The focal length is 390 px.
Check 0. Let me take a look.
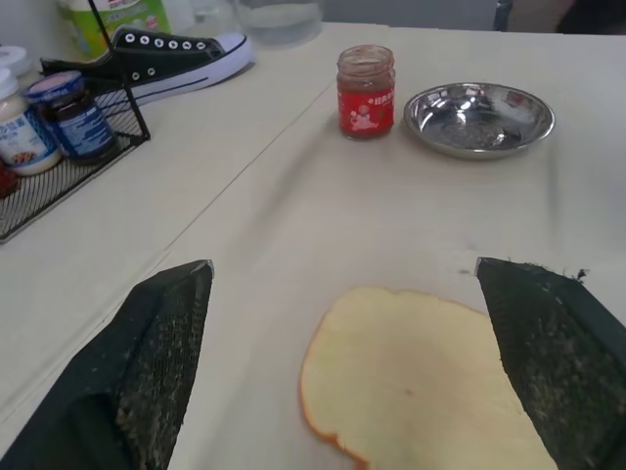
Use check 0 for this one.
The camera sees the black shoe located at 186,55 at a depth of 524 mm.
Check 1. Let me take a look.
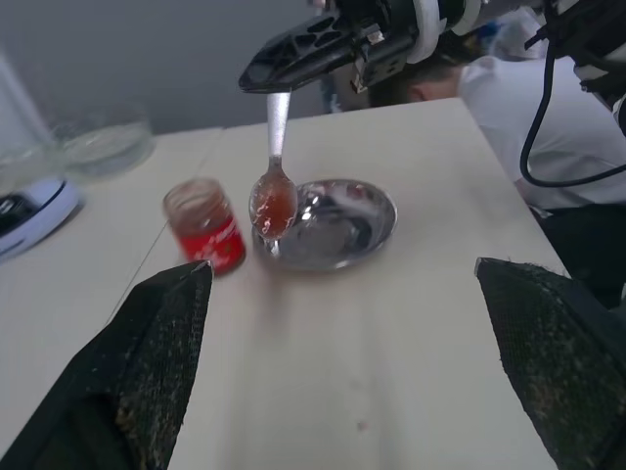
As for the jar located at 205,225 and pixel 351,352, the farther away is the jar located at 205,225.
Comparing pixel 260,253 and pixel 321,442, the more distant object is pixel 260,253.
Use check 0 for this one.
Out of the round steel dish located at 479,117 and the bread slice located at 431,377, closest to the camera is the bread slice.
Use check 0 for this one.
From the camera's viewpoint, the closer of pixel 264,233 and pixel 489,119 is pixel 264,233.
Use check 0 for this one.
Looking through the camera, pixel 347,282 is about 275 mm away.
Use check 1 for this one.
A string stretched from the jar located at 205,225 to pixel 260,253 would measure 73 mm.
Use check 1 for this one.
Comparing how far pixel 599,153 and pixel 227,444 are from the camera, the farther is pixel 599,153.
